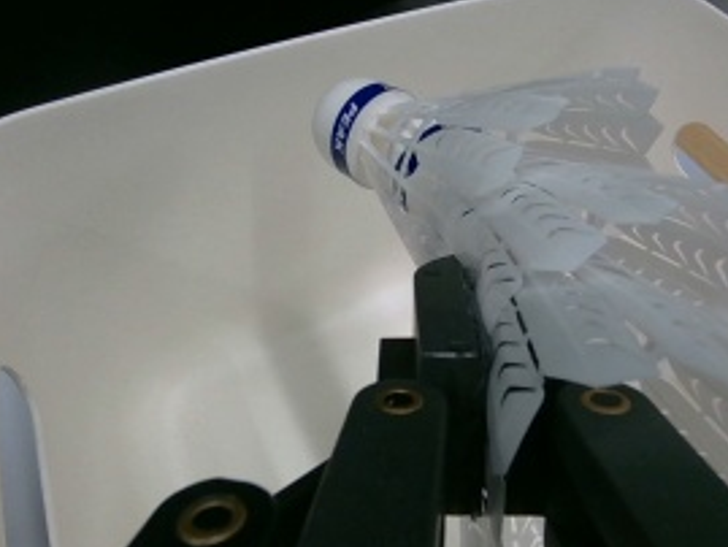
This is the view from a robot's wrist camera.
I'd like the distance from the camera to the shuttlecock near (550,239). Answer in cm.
9.8 centimeters
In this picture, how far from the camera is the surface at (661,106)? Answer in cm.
23.1 centimeters
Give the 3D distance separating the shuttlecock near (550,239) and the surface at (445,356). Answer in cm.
3.4 centimeters
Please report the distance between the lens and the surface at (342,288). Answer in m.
0.285 meters
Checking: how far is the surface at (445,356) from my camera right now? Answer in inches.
3.0 inches
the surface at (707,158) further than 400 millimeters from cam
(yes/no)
no
